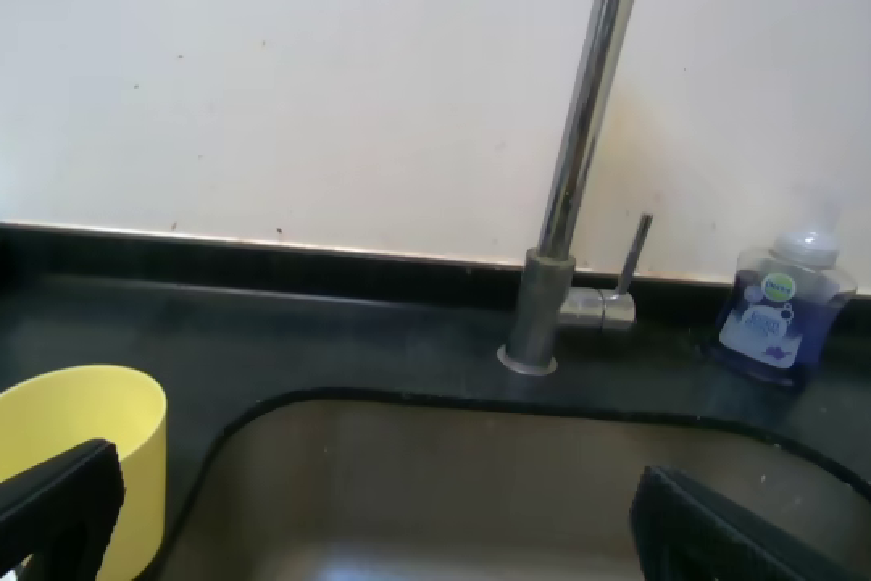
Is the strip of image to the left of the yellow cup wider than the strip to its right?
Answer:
No
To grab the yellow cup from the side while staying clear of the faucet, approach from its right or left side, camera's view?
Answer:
Left
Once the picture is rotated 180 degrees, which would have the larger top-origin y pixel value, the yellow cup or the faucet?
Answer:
The faucet
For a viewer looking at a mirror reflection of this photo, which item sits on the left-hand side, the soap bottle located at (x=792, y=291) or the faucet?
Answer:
The soap bottle
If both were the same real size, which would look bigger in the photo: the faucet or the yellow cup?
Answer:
The yellow cup
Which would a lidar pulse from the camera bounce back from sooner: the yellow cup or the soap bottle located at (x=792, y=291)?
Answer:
The yellow cup
